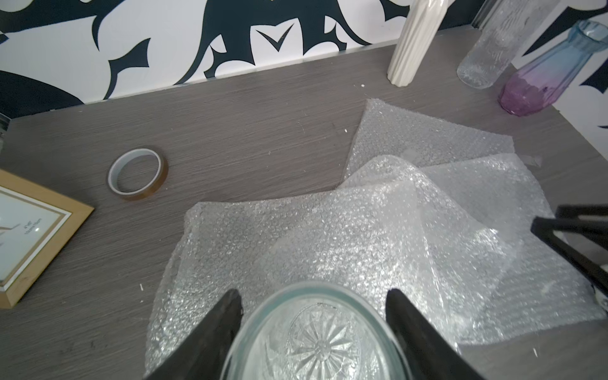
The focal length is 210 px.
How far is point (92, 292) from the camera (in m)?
0.29
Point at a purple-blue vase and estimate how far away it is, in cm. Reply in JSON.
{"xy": [539, 82], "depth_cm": 40.6}
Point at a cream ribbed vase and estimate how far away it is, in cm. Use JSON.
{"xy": [412, 50], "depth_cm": 41.1}
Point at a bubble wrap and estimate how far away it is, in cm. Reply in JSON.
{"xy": [423, 139], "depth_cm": 42.4}
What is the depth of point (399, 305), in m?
0.07
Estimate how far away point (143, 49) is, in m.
0.42
